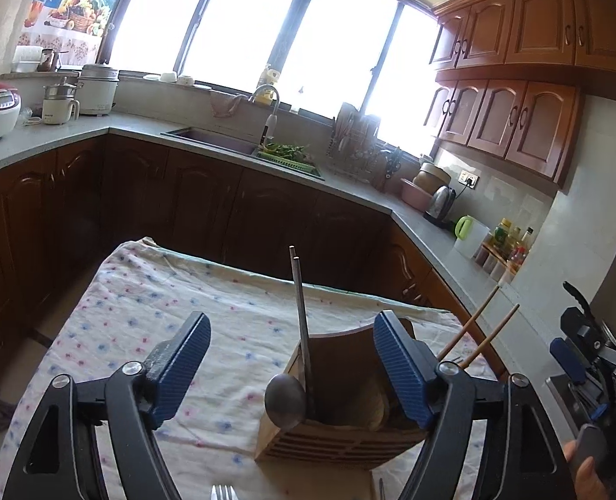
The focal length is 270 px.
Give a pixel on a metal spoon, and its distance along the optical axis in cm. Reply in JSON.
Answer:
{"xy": [284, 398], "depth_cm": 13.7}

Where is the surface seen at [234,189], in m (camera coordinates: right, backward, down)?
(-0.320, -1.143, -0.267)

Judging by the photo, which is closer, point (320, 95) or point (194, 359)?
point (194, 359)

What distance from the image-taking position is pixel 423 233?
1.073m

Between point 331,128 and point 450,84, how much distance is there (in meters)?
0.854

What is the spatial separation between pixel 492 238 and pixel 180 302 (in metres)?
1.284

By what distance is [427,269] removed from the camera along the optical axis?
0.889 metres

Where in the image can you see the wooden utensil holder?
[338,412]

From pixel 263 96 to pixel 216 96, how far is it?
28.6cm

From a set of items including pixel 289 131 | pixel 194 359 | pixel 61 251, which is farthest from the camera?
pixel 289 131

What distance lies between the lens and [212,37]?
1352 millimetres

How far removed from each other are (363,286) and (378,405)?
1155 mm

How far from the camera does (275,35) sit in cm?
139.6

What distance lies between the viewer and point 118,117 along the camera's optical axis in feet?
3.749

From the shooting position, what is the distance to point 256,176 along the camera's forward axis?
112.7 centimetres

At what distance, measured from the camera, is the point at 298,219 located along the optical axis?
4.068 feet

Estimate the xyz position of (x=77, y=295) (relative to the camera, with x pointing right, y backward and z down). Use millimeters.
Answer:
(-1079, -938, 225)

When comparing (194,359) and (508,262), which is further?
(508,262)

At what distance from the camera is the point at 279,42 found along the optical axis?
4.637ft

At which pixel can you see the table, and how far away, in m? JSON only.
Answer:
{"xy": [134, 306], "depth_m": 0.320}
